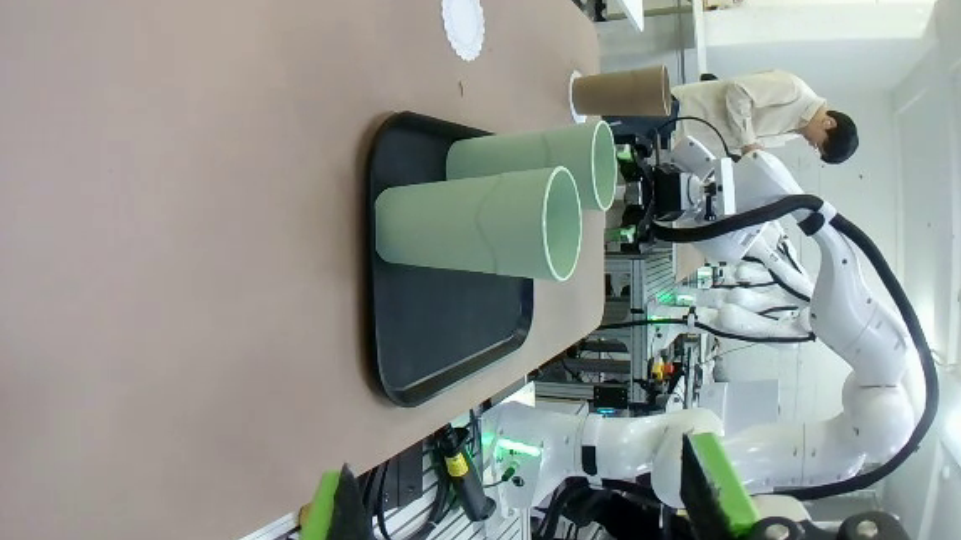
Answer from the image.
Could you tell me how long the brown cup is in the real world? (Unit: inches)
6.5 in
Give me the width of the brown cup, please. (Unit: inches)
3.0 in
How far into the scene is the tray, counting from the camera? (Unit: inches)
23.9 in
